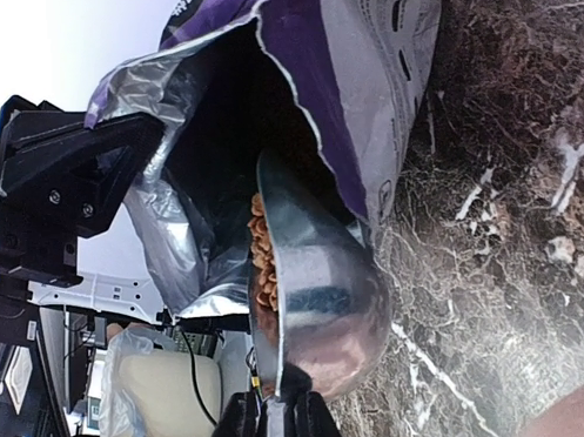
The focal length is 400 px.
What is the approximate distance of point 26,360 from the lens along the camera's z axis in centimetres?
399.9

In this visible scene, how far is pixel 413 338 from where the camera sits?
25.2 centimetres

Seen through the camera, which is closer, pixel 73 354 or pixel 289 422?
pixel 289 422

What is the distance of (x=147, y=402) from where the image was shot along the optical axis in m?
0.709

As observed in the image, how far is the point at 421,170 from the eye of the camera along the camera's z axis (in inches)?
10.75

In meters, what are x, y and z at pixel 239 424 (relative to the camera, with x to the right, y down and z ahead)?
(-0.010, 0.042, 0.074)

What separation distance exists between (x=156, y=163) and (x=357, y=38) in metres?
0.107

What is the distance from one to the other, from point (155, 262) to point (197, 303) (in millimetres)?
35

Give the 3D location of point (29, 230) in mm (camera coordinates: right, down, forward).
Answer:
(-128, 7, 168)

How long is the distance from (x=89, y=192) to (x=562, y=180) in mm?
231

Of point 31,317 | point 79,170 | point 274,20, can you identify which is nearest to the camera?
point 274,20

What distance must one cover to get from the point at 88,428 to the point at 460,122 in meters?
3.725

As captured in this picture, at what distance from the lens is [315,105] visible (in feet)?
0.379

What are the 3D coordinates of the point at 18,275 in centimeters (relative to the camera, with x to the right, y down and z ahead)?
(-13.8, 3.0, 17.1)

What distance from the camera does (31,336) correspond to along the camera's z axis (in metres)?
0.884

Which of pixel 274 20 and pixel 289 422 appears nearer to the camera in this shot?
pixel 289 422

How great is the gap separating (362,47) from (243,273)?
0.423 ft

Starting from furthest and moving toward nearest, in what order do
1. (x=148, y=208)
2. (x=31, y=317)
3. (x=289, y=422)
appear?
1. (x=31, y=317)
2. (x=148, y=208)
3. (x=289, y=422)

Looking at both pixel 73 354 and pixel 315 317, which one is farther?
pixel 73 354

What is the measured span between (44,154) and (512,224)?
228mm

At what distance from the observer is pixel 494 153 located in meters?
0.204

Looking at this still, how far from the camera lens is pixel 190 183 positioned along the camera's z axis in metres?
0.224

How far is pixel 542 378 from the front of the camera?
150 mm
